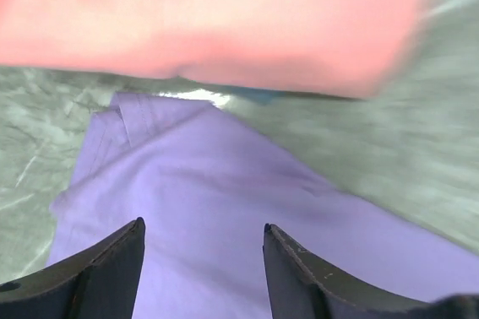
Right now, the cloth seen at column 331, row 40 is twelve centimetres from the gripper tips.
